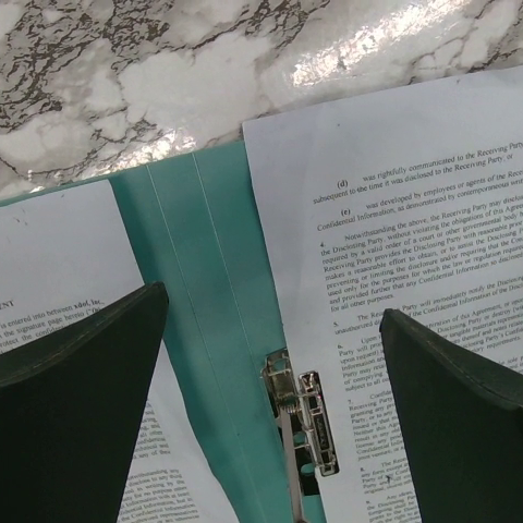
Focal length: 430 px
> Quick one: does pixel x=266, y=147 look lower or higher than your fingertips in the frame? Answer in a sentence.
Pixel x=266, y=147 is higher in the frame.
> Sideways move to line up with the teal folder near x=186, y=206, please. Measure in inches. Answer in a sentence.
It comes to 1.5 inches to the left.
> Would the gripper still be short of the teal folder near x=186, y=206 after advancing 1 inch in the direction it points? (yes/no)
Yes.
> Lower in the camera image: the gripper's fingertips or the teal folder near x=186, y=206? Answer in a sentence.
In the camera image, the gripper's fingertips appear lower than the teal folder near x=186, y=206.
